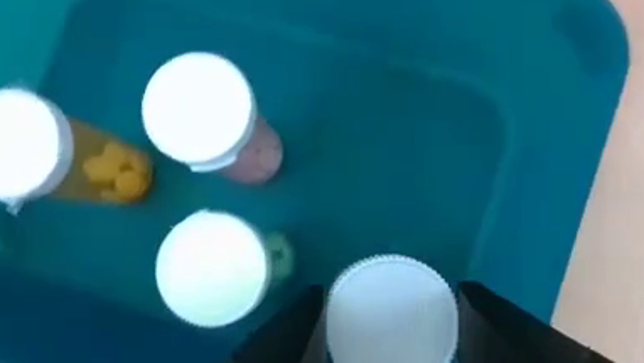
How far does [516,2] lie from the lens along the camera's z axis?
0.136 metres

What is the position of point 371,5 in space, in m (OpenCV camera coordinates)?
(0.015, -0.051, 0.163)

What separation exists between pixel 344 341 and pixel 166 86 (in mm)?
74

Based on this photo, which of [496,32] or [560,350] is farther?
[496,32]

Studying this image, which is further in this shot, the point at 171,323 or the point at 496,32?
the point at 171,323

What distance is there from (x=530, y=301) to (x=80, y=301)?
0.484 feet

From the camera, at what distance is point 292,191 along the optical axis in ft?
0.626

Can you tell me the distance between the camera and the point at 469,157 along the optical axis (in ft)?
0.610

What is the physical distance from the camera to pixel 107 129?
0.200 metres

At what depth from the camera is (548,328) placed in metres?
0.081

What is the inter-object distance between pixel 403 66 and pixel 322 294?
113 millimetres

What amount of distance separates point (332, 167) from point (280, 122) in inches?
0.97

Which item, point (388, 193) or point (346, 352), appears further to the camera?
point (388, 193)

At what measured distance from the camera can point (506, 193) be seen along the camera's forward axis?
0.599ft

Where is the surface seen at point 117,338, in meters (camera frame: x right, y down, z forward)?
(-0.063, 0.049, 0.168)

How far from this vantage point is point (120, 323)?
180 mm

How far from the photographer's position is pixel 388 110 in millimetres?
191
